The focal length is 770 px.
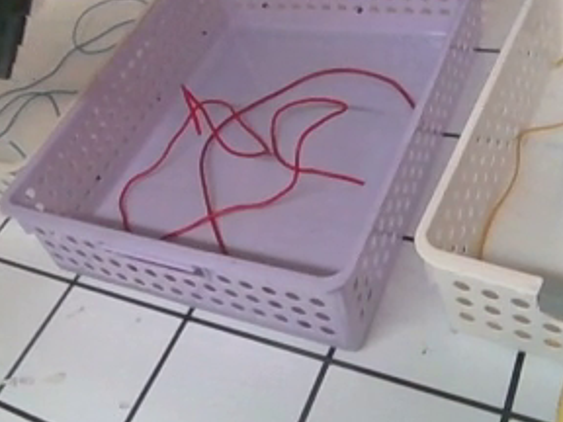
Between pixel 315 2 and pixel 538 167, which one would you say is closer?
pixel 538 167

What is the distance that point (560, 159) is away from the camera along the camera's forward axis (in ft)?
1.789

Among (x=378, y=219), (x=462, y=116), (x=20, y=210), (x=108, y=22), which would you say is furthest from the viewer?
(x=108, y=22)

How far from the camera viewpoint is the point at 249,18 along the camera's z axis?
0.722 meters

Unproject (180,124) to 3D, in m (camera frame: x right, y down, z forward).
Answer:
(-0.086, -0.074, 0.655)

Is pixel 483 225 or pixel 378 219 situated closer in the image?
pixel 378 219

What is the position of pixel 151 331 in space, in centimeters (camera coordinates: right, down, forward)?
(-8.8, 8.0, 52.1)

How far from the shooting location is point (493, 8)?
26.52 inches

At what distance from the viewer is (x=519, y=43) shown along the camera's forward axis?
0.520 m

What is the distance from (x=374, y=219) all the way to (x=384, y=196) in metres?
0.018

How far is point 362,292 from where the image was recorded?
0.459m

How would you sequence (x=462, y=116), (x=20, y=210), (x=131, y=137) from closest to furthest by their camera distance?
(x=20, y=210) < (x=462, y=116) < (x=131, y=137)

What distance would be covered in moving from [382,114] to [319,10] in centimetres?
13.7

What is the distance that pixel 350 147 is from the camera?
59.2 cm

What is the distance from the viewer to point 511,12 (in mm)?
661

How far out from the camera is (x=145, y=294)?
54.1 centimetres

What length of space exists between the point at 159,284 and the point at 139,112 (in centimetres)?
19.1

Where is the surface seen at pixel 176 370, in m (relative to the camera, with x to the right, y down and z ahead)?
(-0.067, 0.100, 0.496)

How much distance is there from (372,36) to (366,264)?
290 mm

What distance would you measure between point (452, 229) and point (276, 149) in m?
0.186

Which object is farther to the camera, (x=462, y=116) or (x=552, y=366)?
(x=462, y=116)

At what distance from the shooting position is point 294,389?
473 millimetres

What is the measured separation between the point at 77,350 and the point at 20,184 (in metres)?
0.121
